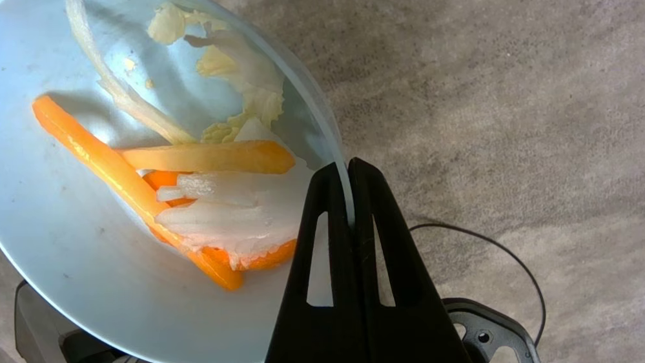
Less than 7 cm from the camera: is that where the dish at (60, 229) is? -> no
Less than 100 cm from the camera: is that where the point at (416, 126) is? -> yes
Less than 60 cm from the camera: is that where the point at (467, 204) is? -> no
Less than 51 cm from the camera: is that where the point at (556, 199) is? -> no
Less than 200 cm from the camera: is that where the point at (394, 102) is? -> yes
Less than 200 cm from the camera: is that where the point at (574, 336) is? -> yes
